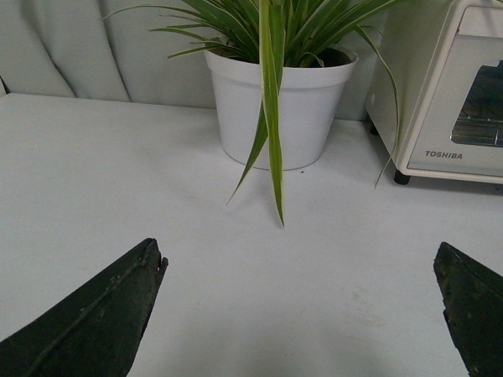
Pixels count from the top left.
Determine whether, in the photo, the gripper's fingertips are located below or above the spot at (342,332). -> above
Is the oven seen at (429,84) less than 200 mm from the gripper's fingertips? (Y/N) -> N
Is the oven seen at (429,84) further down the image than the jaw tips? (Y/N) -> N
